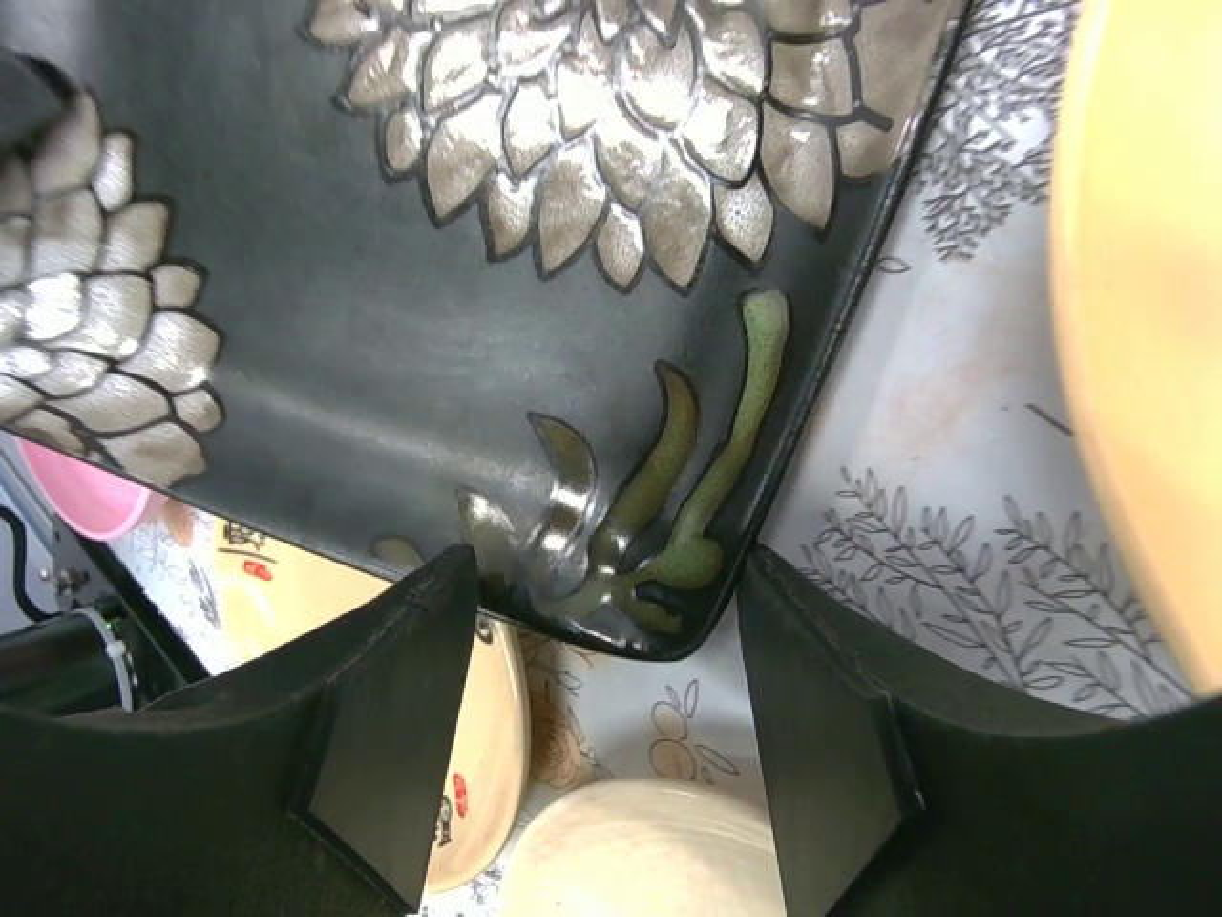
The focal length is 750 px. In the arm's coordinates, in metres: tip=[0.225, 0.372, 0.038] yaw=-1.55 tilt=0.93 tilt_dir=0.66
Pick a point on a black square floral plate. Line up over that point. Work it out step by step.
Black square floral plate: pixel (384, 277)
Where the gripper would land: (604, 563)
Error right in the picture ≈ -0.041 m
Error up in the picture ≈ 0.056 m
Picture right, in the arm's axes = (cos(yaw), sin(yaw)) = (cos(-1.55), sin(-1.55)) = (0.021, -1.000)
Picture up, in the arm's axes = (-sin(yaw), cos(yaw)) = (1.000, 0.021)
Move = error right × picture right + error up × picture up = -0.041 × (0.021, -1.000) + 0.056 × (1.000, 0.021) = (0.055, 0.042) m
Target = tip + move = (0.225, 0.372) + (0.055, 0.042) = (0.280, 0.414) m
Length of the move = √(0.055² + 0.042²) = 0.069 m
Lined up already (within 0.02 m)? 0.069 ≥ 0.02, so no
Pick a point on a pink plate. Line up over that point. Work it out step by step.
Pink plate: pixel (96, 501)
Where the gripper would land: (604, 563)
Error right in the picture ≈ -0.277 m
Error up in the picture ≈ -0.025 m (measured in the arm's xy plane; from this camera angle, the point appears above the landing spot)
Picture right, in the arm's axes = (cos(yaw), sin(yaw)) = (cos(-1.55), sin(-1.55)) = (0.021, -1.000)
Picture up, in the arm's axes = (-sin(yaw), cos(yaw)) = (1.000, 0.021)
Move = error right × picture right + error up × picture up = -0.277 × (0.021, -1.000) + (-0.025) × (1.000, 0.021) = (-0.031, 0.276) m
Target = tip + move = (0.225, 0.372) + (-0.031, 0.276) = (0.194, 0.648) m
Length of the move = √((-0.031)² + 0.276²) = 0.278 m
Lined up already (within 0.02 m)? 0.278 ≥ 0.02, so no
